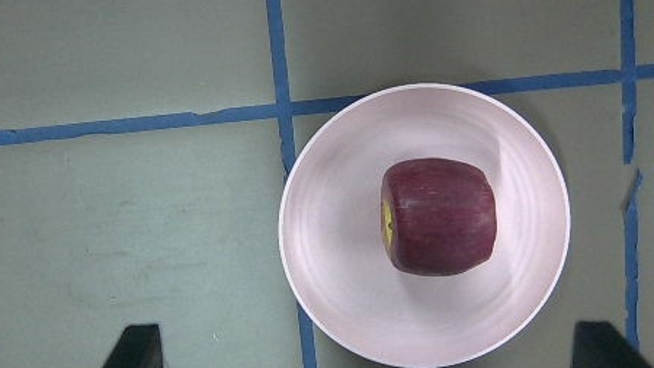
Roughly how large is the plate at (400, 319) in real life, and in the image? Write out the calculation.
Physical span ≈ 19.6 cm
Opposite edges: (279, 226), (568, 226)
Span in pixels = 568 − 279 = 289 px
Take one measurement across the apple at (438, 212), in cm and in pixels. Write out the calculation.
Physical span ≈ 7.1 cm
Opposite edges: (438, 159), (438, 274)
Span in pixels = 274 − 159 = 115 px
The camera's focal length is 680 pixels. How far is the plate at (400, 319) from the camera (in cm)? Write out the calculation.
Distance = focal length × physical span ÷ span in pixels = 680 × 19.6 ÷ 289 = 46.1 cm
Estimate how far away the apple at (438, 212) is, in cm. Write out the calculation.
Distance = focal length × physical span ÷ span in pixels = 680 × 7.1 ÷ 115 = 42.0 cm
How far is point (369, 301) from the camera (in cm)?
49.1
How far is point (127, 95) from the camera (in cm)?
47.2
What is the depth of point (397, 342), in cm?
48.4
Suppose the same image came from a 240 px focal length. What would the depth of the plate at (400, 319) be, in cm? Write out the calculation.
Distance = focal length × physical span ÷ span in pixels = 240 × 19.6 ÷ 289 = 16.3 cm
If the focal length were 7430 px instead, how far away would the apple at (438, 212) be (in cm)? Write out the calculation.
Distance = focal length × physical span ÷ span in pixels = 7430 × 7.1 ÷ 115 = 458.7 cm
